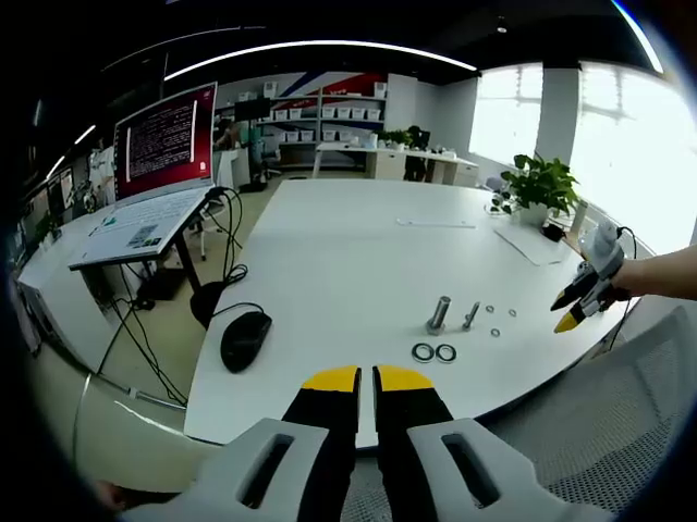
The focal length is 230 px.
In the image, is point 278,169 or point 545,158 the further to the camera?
point 278,169

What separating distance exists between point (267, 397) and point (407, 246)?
1.583 feet

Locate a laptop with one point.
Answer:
[163, 163]

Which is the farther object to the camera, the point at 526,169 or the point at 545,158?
the point at 545,158

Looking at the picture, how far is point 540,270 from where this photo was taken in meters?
0.549

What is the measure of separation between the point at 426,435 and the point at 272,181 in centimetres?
491.5

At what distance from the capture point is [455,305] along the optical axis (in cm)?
41.9

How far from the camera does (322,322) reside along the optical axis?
0.372 metres

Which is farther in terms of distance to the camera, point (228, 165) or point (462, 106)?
point (462, 106)

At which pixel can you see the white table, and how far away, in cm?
[349, 251], 55.9 cm

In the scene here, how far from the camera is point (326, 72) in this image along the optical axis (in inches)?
160.59

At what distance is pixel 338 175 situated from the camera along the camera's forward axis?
14.338 ft

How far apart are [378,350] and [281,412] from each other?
0.551 ft

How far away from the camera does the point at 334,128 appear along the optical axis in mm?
4557

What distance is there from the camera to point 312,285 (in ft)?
1.471

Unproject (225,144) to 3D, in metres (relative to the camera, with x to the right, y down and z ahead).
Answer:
(-2.609, -2.337, 3.443)

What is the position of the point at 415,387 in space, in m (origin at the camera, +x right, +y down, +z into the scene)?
(0.023, 0.051, 0.085)

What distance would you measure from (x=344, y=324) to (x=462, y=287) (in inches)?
10.54

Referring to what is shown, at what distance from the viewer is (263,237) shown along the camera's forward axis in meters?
0.602

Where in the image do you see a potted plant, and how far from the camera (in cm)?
[536,185], 77.5 cm
